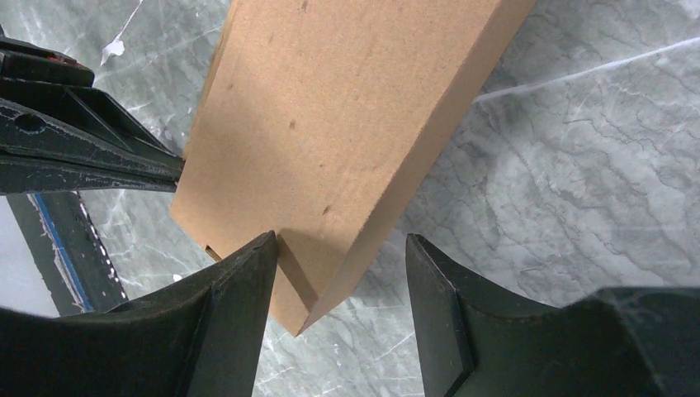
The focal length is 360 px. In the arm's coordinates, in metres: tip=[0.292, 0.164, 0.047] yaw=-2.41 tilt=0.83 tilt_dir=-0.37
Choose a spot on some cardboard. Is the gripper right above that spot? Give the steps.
Cardboard: pixel (346, 80)
Where the gripper would land: (342, 241)
Error right in the image ≈ 0.009 m
Error up in the image ≈ 0.062 m
Image right, in the arm's axes = (cos(yaw), sin(yaw)) = (cos(-2.41), sin(-2.41)) = (-0.744, -0.668)
Image up, in the arm's axes = (-sin(yaw), cos(yaw)) = (0.668, -0.744)
Move = error right × image right + error up × image up = 0.009 × (-0.744, -0.668) + 0.062 × (0.668, -0.744) = (0.035, -0.052) m
New position = tip + move = (0.292, 0.164) + (0.035, -0.052) = (0.327, 0.112) m
Length of the move = √(0.035² + (-0.052)²) = 0.063 m
Lined up (within 0.02 m)? 0.063 ≥ 0.02, so no
